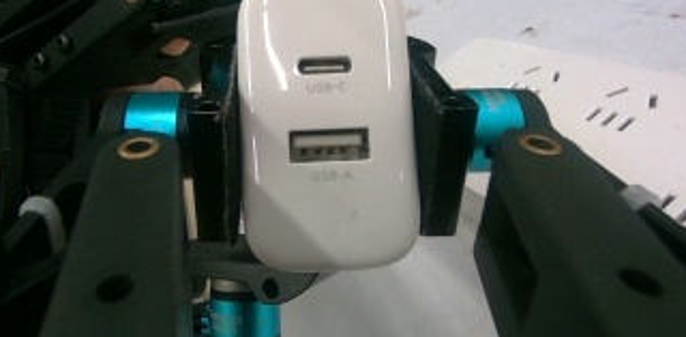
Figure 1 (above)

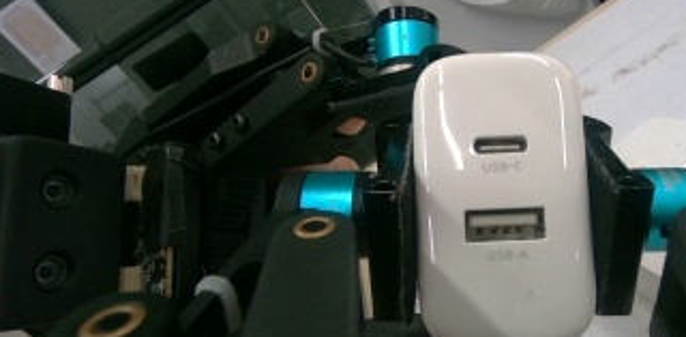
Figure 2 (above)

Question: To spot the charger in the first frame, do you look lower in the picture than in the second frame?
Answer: no

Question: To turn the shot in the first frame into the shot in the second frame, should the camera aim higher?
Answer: yes

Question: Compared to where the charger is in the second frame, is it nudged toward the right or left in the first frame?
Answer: left

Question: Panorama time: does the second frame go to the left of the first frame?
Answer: yes

